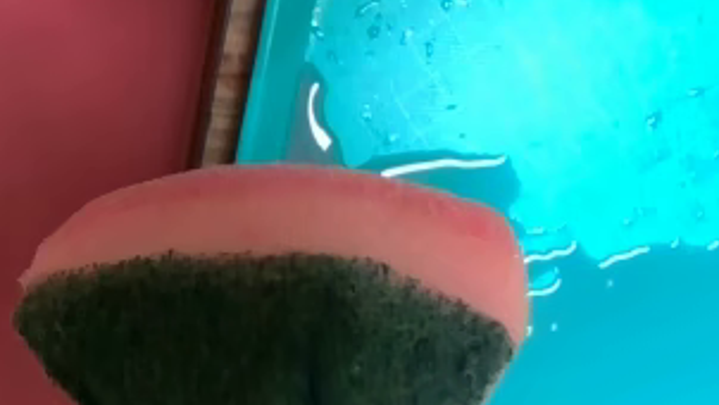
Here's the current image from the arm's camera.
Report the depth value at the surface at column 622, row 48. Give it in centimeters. 24.9
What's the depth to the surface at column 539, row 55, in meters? 0.247
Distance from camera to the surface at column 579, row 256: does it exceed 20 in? No
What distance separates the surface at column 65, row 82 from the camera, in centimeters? 23.5
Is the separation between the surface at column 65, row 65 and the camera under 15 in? Yes
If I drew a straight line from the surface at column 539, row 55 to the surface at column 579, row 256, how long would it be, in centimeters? 6.5
